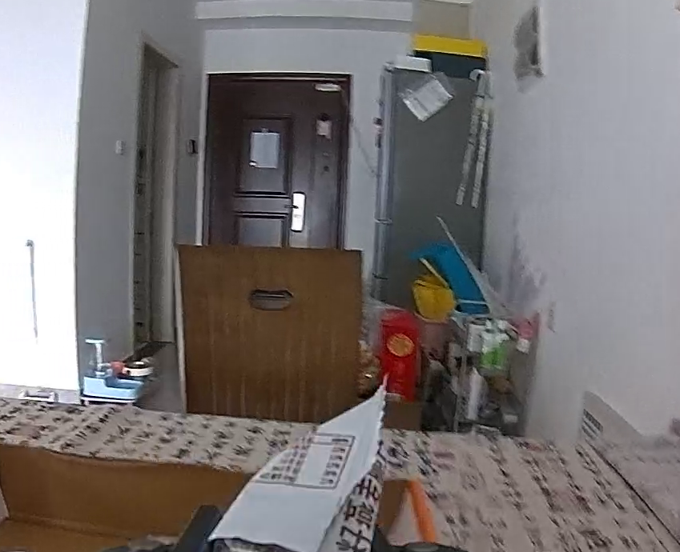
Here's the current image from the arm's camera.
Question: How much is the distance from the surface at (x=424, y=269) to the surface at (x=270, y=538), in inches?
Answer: 115.0 inches

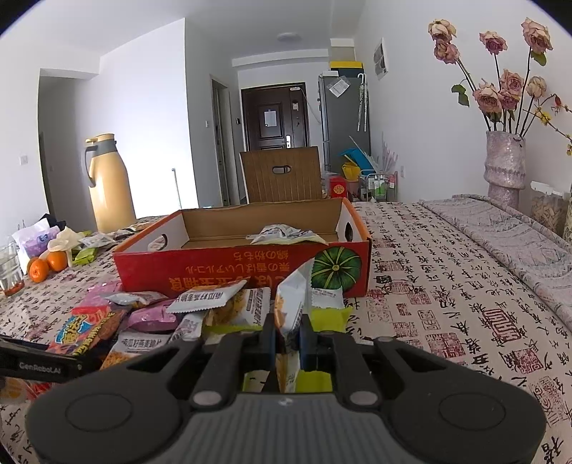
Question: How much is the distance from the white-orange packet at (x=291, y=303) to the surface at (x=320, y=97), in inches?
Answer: 127.6 inches

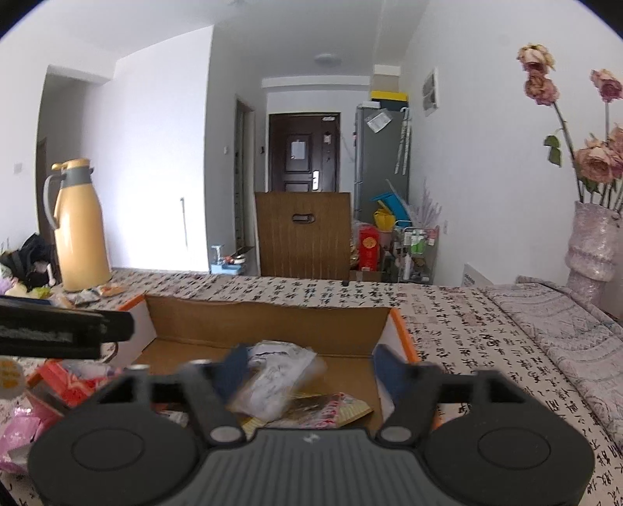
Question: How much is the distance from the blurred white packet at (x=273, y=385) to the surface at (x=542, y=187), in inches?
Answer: 39.4 inches

